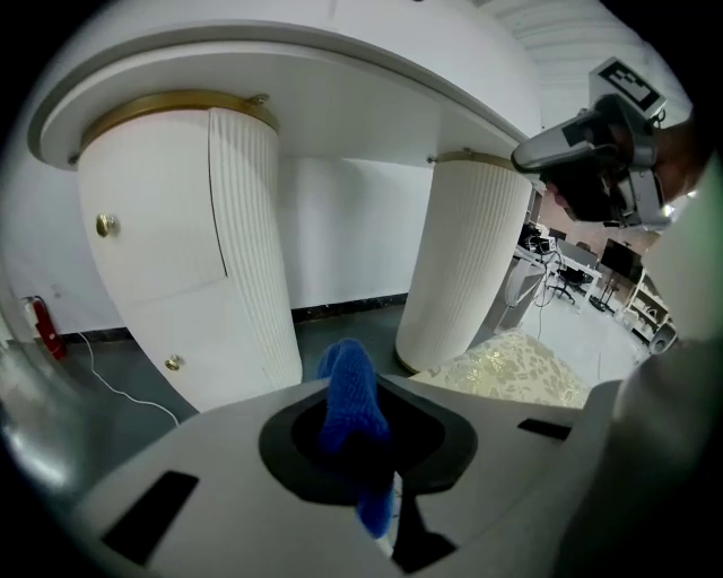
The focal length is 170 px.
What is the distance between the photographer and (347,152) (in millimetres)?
464

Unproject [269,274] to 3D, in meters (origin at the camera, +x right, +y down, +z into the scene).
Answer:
(-0.173, -0.032, 0.303)

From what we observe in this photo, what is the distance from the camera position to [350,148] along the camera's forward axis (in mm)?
414

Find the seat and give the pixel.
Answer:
[522,368]

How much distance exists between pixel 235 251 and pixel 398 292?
0.87 meters

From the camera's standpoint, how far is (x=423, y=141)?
29.8cm

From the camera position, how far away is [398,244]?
0.82 m

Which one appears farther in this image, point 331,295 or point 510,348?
point 331,295

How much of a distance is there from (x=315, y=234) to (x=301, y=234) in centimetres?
5.9

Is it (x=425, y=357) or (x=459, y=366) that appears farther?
(x=425, y=357)

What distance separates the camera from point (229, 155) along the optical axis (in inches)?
5.95

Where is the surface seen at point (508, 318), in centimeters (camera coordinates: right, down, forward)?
(131.3, 24.3, 122.2)

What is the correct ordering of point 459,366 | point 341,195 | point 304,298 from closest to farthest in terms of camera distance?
point 459,366 → point 341,195 → point 304,298

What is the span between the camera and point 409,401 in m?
0.07

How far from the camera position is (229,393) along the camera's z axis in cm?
27.6

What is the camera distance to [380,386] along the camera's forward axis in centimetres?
8.8

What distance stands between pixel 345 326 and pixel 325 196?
59.5cm

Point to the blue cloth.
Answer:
[351, 397]

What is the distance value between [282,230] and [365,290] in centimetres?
48.6
